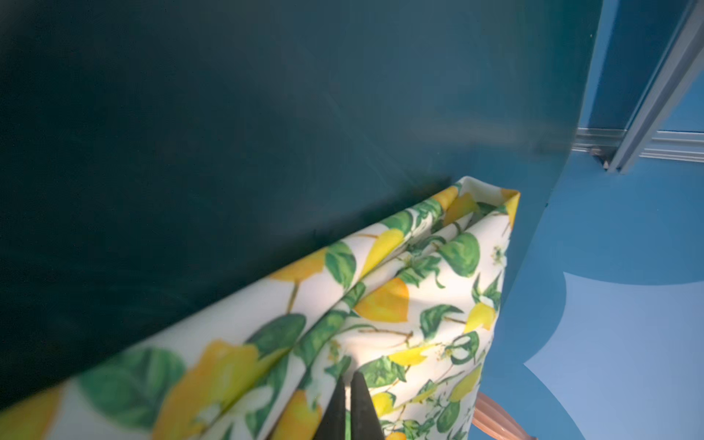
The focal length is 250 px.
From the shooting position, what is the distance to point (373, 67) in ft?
0.218

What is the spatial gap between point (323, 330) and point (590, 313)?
67.5cm

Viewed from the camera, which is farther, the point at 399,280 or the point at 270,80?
the point at 399,280

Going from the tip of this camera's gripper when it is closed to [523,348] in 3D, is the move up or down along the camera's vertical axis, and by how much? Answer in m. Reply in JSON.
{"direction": "down", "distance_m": 0.185}

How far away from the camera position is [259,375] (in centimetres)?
6.2

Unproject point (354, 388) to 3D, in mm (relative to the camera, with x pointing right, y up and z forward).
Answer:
(2, -46, 81)

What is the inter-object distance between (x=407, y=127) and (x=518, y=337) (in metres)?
0.658

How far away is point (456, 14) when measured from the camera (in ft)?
0.280

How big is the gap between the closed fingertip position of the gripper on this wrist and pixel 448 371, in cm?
5.1

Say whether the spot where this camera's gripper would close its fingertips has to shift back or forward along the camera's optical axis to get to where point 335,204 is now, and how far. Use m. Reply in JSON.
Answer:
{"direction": "back", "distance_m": 0.022}

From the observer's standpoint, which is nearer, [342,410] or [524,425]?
[342,410]

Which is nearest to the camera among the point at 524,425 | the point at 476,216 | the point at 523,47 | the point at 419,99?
the point at 419,99

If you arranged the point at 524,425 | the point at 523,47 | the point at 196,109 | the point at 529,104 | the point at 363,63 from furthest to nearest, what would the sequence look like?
the point at 524,425 → the point at 529,104 → the point at 523,47 → the point at 363,63 → the point at 196,109

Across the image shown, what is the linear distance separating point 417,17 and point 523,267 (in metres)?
0.631

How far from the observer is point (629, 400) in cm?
46.4

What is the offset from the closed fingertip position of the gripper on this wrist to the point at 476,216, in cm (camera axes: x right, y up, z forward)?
(6.2, 6.1, 2.3)

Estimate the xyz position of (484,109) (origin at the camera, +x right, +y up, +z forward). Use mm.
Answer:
(72, 63, 129)

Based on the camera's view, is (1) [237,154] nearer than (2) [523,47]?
Yes

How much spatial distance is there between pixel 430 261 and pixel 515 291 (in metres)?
0.597

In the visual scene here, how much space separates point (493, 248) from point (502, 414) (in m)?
0.529

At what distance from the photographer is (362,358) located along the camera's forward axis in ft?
0.265

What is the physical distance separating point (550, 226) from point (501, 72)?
0.550 metres

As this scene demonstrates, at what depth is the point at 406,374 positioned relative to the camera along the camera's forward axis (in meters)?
0.096

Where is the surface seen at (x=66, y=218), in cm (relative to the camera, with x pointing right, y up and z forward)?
(-4.0, 0.3, 3.5)

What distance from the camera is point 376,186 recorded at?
83 mm

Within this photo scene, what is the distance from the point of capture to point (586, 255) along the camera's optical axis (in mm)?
509

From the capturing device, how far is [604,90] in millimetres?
385
